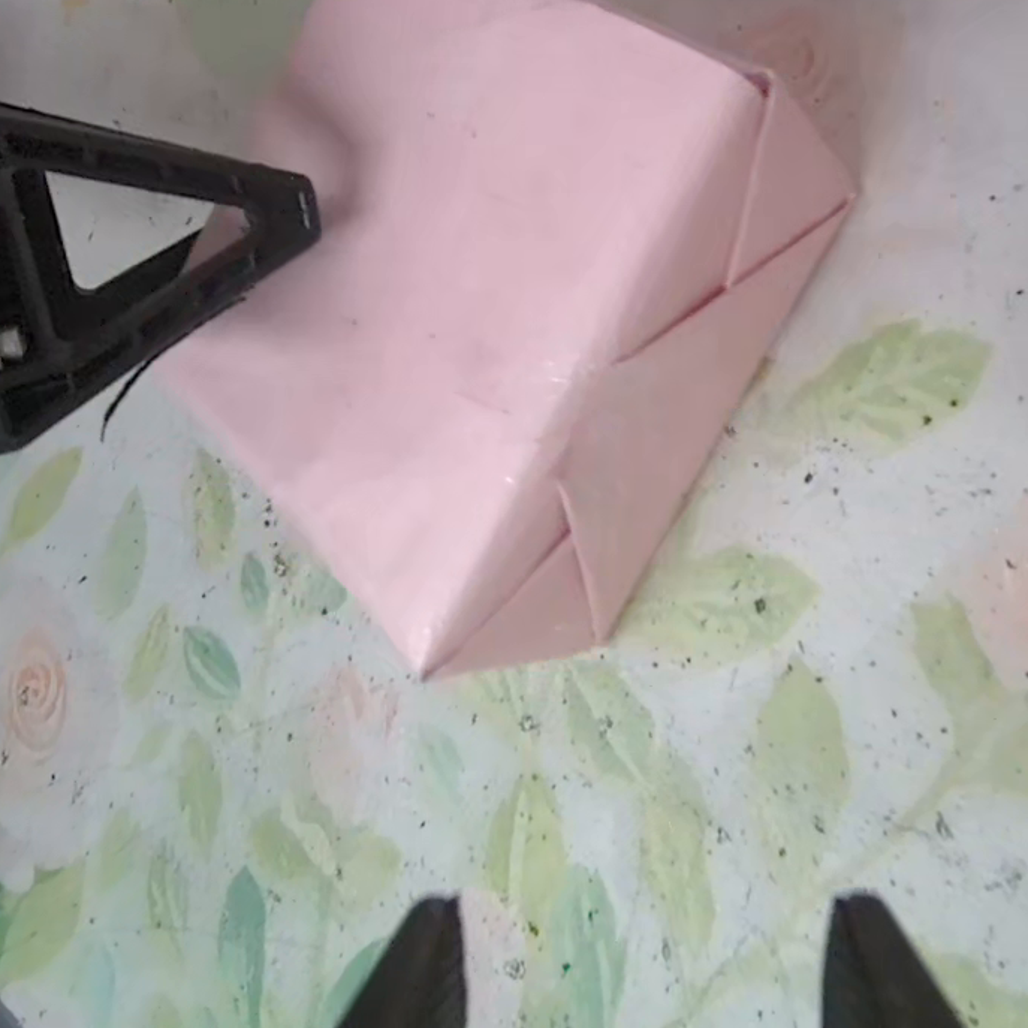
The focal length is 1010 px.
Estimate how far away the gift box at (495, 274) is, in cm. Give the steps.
True size: about 13.6 cm
Edges: (342, 582), (625, 16)
Apparent size = sqrt((625 - 342)^2 + (582 - 16)^2) = 633 px
Distance = focal length * true size / apparent size = 1010 * 13.6 / 633 = 21.7 cm
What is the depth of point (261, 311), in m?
0.261
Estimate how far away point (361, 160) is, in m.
0.253
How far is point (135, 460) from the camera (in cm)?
40.2
